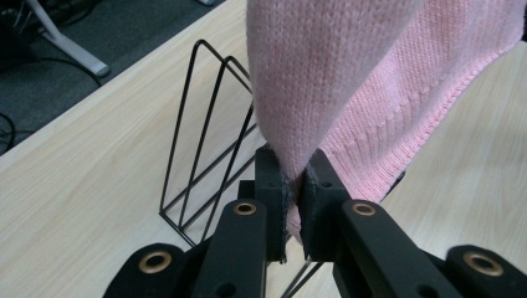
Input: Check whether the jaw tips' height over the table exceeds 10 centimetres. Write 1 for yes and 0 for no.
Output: 1.
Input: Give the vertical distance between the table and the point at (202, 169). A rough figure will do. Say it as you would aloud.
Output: Zero centimetres.
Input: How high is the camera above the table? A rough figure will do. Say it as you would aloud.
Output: Thirty-one centimetres.
